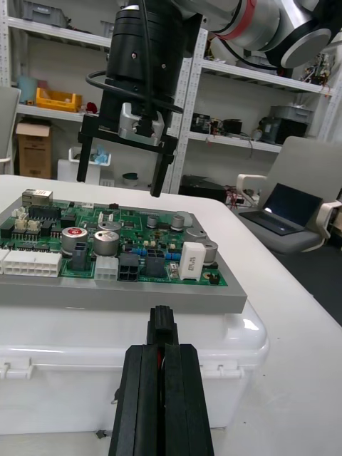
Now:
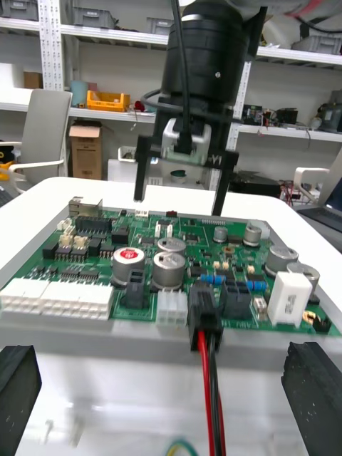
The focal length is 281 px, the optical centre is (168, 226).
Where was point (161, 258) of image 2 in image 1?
[100, 234]
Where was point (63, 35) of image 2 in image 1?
[10, 28]
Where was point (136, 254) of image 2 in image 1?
[80, 231]
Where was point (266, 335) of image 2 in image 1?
[174, 286]
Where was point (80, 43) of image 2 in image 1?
[29, 38]
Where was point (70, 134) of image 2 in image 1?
[17, 131]
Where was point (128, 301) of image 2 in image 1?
[73, 265]
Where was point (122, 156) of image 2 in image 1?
[73, 157]
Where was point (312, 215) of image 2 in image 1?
[250, 217]
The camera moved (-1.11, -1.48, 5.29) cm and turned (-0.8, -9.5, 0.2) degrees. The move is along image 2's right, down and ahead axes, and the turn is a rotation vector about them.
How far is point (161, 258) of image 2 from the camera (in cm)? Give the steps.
Match in image 1: (100, 234)
Lens distortion: small
Without the rotation = (100, 234) rotated by (0.8, 9.5, -0.2) degrees = (148, 230)
Disparity in y = 230 - 258 = -28 px
Pixels from centre = 230 - 226 = 4 px
Depth = (focal length × move down - pixels from centre × move ahead) / disparity = (281 × (-1.48) - 4 × 5.29) / (-28) = (-415.88 - 21.16) / (-28) = -437.04 / (-28) = 15.6 cm
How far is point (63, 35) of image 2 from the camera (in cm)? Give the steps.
Match in image 1: (10, 28)
Lens distortion: too large to triangulate
Depth ≈ 214.1 cm
